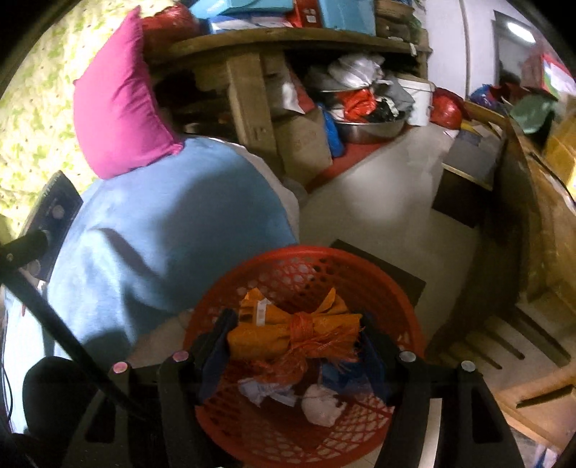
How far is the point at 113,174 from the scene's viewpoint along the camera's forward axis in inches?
16.04

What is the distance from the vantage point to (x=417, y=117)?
118.4cm

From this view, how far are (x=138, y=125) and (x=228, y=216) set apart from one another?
0.298m

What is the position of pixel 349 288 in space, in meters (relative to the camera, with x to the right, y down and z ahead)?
(0.069, 0.042, 0.256)

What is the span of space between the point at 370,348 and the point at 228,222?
8.98 inches

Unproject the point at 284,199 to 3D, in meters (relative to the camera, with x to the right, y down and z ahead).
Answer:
(-0.010, -0.081, 0.328)

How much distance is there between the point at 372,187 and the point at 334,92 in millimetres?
565

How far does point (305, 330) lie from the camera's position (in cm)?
10.1

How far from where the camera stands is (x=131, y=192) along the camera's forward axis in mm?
319

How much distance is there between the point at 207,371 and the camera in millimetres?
69

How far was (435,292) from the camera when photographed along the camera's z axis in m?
0.541

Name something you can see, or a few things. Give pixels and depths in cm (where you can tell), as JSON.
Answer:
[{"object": "crumpled white paper wad", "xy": [322, 405], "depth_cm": 21.7}, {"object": "red mesh basket", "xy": [407, 324]}]

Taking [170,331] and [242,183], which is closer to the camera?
[170,331]

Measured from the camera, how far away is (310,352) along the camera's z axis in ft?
0.311

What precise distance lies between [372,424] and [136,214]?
396 millimetres

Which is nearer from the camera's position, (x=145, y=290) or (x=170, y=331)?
(x=145, y=290)

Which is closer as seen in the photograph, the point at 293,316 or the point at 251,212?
the point at 293,316

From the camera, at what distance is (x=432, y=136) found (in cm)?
112.4
